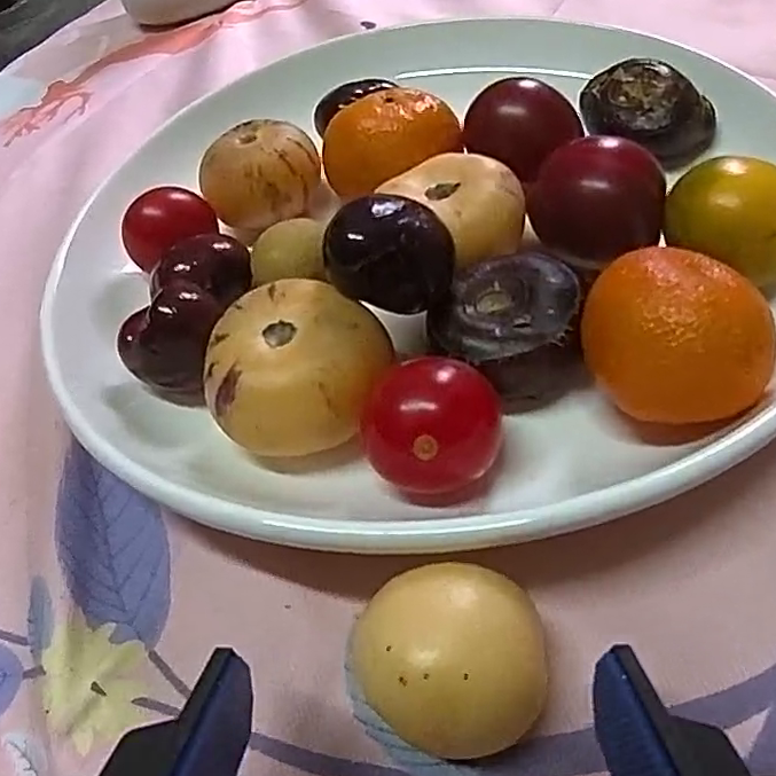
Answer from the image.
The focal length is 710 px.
Input: Is the left half of the image free of the part of the white plate at (x=578, y=465)?
(A) yes (B) no
Output: (A)
Input: Which way should the camera pan to push the white plate at (x=578, y=465) out of the frame as quickly as possible: left or right?
(A) left (B) right
Output: (A)
